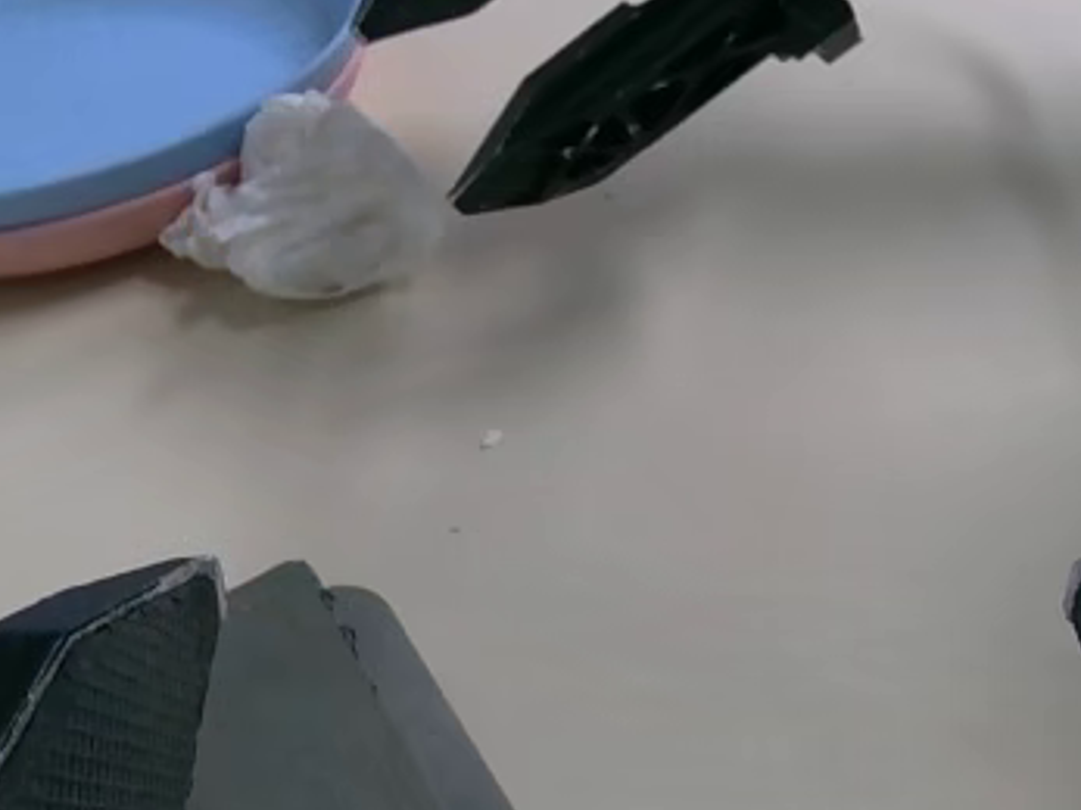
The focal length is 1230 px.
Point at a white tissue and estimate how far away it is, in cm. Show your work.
Location: (331, 213)
Endpoints: (253, 287), (387, 135)
Apparent span = sqrt((387 - 253)**2 + (287 - 135)**2) = 203 px
Actual span ~ 5.1 cm
Depth = focal length * actual span / apparent span = 1230 * 5.1 / 203 = 30.9 cm
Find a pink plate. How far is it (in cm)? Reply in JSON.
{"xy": [104, 235], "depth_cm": 31.1}
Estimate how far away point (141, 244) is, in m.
0.323
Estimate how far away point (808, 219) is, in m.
0.322
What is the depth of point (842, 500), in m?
0.250
